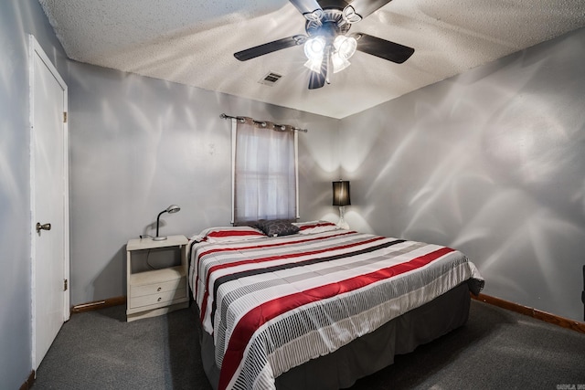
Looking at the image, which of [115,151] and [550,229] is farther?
[115,151]

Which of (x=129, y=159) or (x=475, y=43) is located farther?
(x=129, y=159)

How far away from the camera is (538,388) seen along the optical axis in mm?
1316

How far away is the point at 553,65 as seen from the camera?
199 centimetres

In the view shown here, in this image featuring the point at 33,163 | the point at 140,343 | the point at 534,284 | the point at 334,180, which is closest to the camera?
the point at 33,163

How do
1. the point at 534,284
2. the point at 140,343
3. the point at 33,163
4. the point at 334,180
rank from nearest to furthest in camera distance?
1. the point at 33,163
2. the point at 140,343
3. the point at 534,284
4. the point at 334,180

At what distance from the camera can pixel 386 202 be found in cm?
337

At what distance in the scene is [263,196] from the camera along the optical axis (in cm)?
322

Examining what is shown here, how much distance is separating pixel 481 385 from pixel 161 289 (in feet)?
8.20

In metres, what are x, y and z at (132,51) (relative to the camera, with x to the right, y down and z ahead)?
(-1.49, -1.34, 2.11)

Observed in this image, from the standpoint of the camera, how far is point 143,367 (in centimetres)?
151

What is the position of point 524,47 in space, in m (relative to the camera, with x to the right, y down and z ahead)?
(2.15, -1.38, 2.11)

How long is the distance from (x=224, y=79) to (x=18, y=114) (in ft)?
5.82

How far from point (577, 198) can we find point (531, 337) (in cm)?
120

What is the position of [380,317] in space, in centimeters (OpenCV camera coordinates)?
(52, 72, 133)

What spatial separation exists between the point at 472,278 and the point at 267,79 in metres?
2.83

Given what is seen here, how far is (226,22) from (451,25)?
178 cm

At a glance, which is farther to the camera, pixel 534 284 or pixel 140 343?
pixel 534 284

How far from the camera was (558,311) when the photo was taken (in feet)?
6.41

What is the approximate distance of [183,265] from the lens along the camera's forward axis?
2449mm

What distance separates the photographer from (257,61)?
227 centimetres

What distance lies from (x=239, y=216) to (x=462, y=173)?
2712 millimetres

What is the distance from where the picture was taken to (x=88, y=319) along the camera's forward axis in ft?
6.84
